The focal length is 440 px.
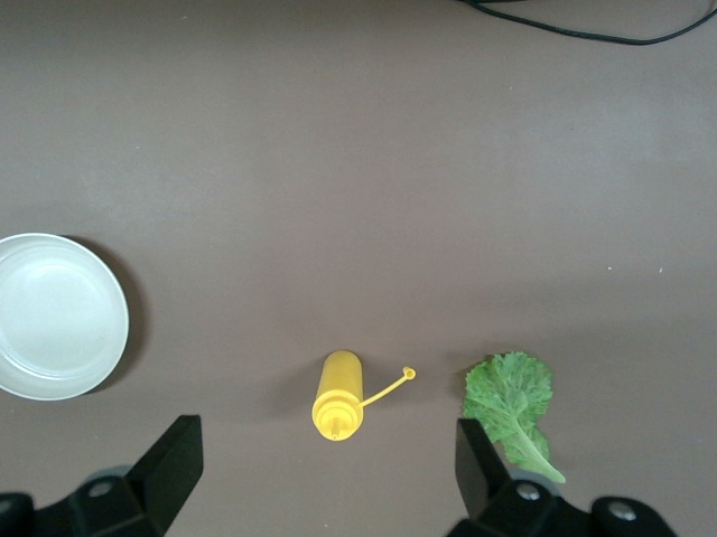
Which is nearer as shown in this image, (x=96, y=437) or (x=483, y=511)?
(x=483, y=511)

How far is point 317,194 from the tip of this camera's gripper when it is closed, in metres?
0.383

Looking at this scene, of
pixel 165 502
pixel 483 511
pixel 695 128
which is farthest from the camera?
pixel 695 128

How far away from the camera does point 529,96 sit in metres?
0.505

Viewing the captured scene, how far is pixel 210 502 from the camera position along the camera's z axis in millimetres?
555

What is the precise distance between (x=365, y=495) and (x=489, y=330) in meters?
0.265

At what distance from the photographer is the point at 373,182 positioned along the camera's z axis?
0.513 m

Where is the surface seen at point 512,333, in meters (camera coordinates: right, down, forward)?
(0.187, 0.079, 0.536)

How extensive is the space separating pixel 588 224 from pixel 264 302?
40.4 centimetres

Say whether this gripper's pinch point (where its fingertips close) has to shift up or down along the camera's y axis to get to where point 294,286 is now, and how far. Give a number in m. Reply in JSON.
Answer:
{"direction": "up", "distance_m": 0.040}

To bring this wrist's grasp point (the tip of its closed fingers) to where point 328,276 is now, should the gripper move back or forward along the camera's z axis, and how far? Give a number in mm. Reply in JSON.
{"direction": "forward", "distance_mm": 361}

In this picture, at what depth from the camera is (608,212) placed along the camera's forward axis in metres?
0.521

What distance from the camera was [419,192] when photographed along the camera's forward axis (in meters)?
0.515

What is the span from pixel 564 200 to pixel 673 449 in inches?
14.03

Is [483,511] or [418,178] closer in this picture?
[483,511]

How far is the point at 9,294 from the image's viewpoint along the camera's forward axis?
0.514 m

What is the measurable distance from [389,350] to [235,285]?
0.203 meters

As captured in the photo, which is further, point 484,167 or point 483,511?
point 484,167

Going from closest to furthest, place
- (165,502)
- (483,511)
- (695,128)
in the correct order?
(483,511) < (165,502) < (695,128)

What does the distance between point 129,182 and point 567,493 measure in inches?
26.55

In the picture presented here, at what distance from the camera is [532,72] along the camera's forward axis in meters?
0.502

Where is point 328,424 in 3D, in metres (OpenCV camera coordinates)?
(-0.029, 0.138, 0.387)

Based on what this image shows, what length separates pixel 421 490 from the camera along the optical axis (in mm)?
557

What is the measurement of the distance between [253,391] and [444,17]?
19.69 inches

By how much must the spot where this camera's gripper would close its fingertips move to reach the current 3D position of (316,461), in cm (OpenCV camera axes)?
(-4.6, 18.4, 38.7)

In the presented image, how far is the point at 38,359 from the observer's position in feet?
1.720

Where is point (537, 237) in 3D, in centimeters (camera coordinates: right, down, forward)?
(21.3, -4.0, 52.3)
